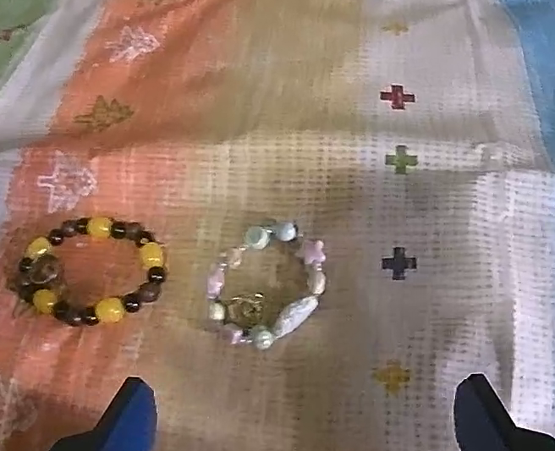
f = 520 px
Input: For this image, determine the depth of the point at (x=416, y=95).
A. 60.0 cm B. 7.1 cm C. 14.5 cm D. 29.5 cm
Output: D. 29.5 cm
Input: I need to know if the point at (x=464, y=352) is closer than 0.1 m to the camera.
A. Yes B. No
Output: B. No
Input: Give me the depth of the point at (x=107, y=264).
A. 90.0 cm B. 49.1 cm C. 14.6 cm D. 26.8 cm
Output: D. 26.8 cm
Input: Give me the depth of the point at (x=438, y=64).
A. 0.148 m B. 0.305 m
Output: B. 0.305 m
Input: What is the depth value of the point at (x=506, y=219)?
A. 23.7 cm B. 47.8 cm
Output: A. 23.7 cm
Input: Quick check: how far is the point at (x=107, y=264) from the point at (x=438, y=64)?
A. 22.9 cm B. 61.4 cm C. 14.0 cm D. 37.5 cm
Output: A. 22.9 cm
